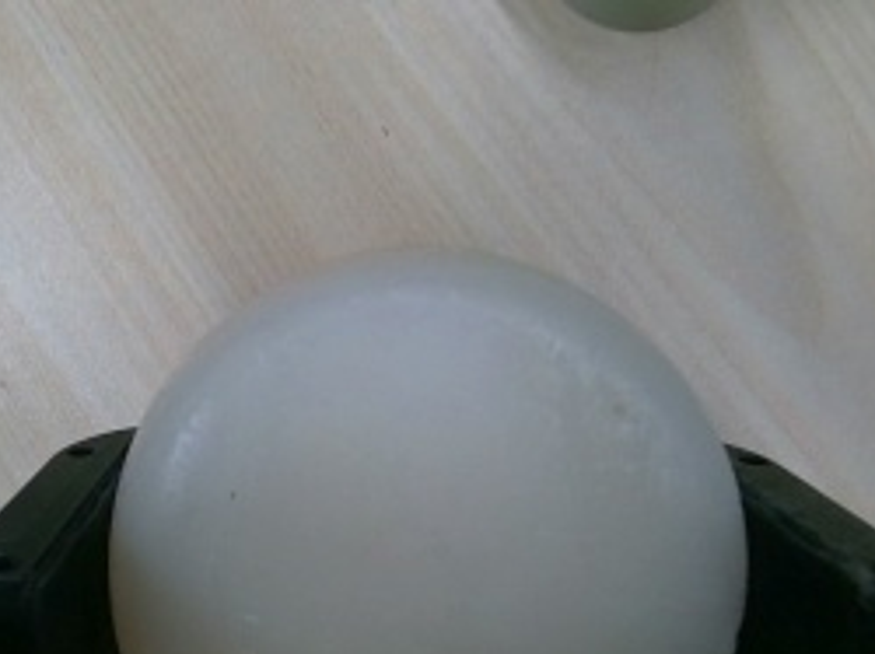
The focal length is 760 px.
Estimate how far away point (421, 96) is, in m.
0.150
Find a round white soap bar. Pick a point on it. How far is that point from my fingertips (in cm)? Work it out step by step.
Where the fingertips would meet: pixel (388, 463), depth ≈ 11.2 cm
Round white soap bar: pixel (428, 540), depth ≈ 7.1 cm
Forward = object depth - fingertip depth = 7.1 - 11.2 = -4.1 cm
Right of the fingertips ≈ 0.1 cm
Down from the fingertips ≈ 0.5 cm
Distance = √(forward² + right² + down²) = √((-4.1)² + 0.1² + 0.5²) = 4.1 cm
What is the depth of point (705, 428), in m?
0.076
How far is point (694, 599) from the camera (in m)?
0.074
